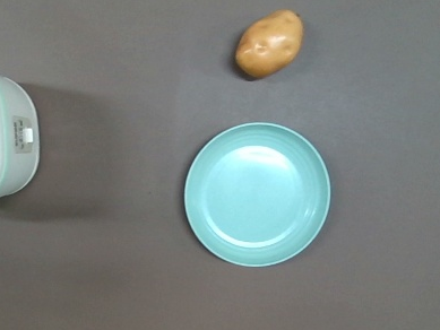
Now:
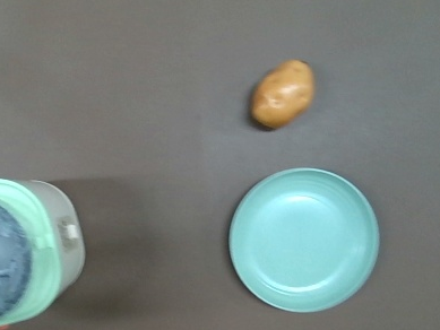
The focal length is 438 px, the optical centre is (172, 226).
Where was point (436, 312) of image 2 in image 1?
[365, 291]
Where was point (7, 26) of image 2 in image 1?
out of view
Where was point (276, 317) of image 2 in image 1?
[215, 265]
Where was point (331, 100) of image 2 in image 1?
[317, 62]
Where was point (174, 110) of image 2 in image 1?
[159, 36]
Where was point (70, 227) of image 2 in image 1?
[28, 130]
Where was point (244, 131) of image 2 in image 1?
[224, 74]
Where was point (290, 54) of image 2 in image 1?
[285, 6]
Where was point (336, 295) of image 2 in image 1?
[276, 255]
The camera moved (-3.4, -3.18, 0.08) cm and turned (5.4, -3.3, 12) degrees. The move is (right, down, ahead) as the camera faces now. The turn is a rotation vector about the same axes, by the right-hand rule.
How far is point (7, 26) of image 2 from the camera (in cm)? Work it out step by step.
Same point in image 1: out of view, so can't triangulate
Depth by eye ≈ 60.8 cm
